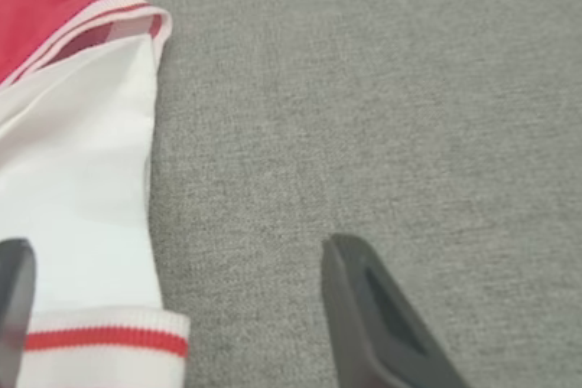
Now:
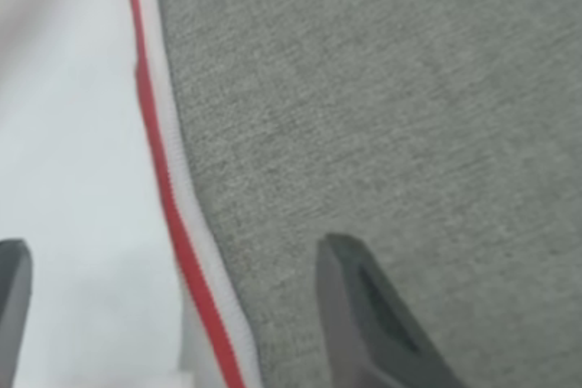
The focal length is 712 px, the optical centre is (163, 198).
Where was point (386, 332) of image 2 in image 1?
on the gripper
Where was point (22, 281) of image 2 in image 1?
on the gripper
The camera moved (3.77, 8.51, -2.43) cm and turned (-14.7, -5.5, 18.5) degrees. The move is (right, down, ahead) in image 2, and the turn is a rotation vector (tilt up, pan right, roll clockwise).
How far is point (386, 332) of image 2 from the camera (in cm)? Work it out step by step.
Same point in image 1: it moves with the camera, so can't triangulate
Estimated depth ≈ 8.3 cm
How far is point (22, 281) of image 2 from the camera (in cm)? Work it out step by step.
Same point in image 1: it moves with the camera, so can't triangulate
Estimated depth ≈ 9.8 cm
